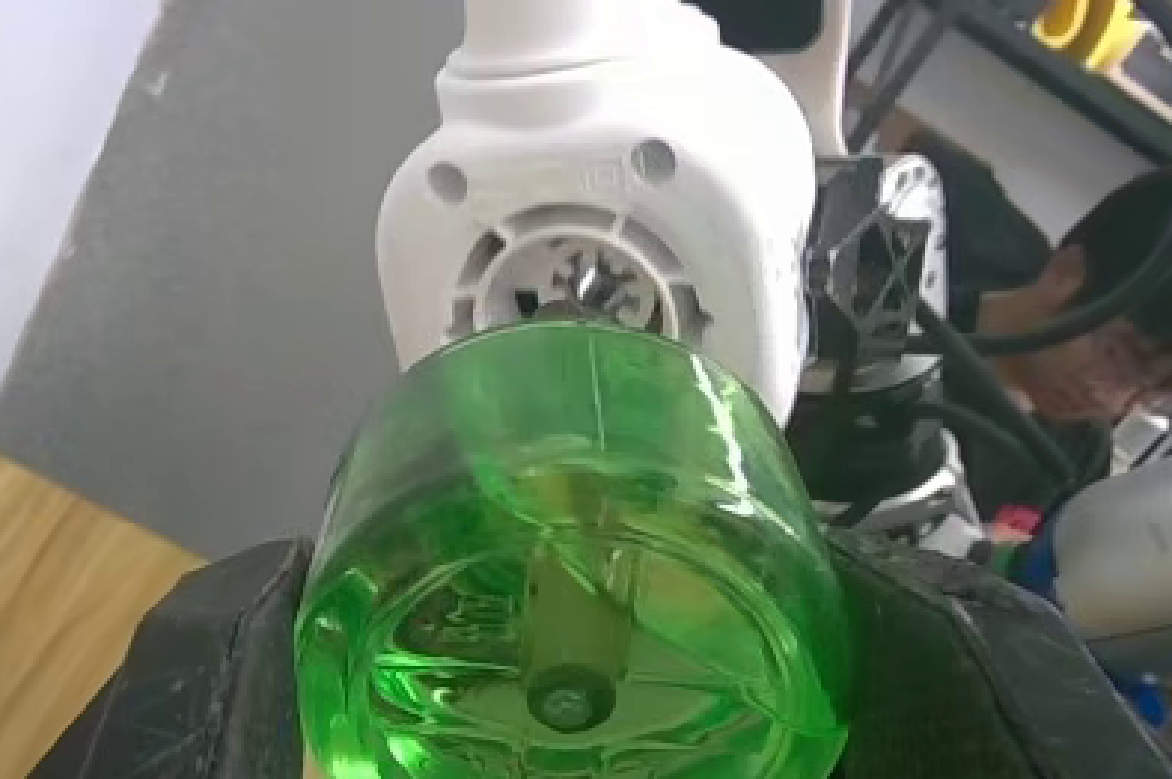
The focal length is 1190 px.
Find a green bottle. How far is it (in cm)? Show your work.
Location: (575, 640)
Edge pixels: (301, 608), (840, 608)
Span in the image = 840 − 301 = 539 px
True span ≈ 4.1 cm
Distance from the camera = focal length × true span ÷ span in the image = 1190 × 4.1 ÷ 539 = 9.1 cm
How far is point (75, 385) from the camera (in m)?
0.78
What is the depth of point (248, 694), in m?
0.08
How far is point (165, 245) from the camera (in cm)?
73.5
